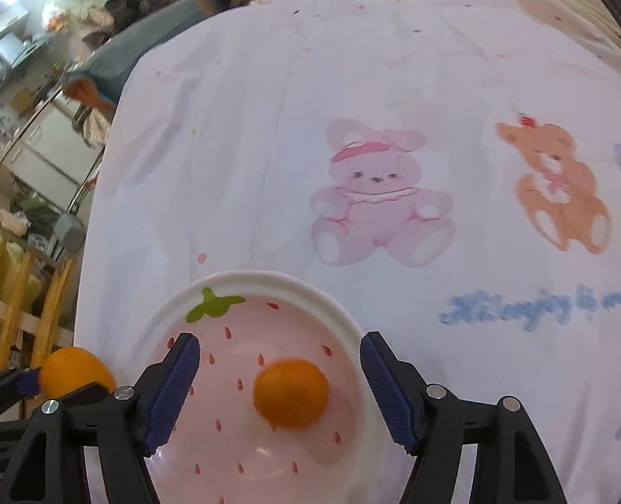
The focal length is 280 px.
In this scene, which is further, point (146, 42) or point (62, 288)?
point (62, 288)

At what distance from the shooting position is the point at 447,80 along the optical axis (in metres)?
0.24

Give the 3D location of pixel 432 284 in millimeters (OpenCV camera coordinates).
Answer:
(77, 20, 163)

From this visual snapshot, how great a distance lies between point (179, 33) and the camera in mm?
407

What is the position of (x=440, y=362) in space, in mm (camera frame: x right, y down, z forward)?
(76, 62, 141)

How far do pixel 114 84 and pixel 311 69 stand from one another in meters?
0.29

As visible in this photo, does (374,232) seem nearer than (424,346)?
No

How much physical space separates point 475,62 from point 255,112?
11.03 inches

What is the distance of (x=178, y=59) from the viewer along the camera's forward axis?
13.32 inches

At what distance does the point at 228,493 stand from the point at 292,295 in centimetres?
15.3

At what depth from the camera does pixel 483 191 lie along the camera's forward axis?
0.579 feet

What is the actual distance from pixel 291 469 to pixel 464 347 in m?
0.13

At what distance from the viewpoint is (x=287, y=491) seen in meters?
0.13

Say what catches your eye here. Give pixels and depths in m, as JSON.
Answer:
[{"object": "bowl", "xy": [338, 321], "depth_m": 0.162}]

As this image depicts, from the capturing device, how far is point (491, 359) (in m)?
0.13

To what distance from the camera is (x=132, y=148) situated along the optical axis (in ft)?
0.97

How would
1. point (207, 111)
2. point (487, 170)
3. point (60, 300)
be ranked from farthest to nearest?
point (60, 300) → point (207, 111) → point (487, 170)

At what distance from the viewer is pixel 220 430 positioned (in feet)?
0.54
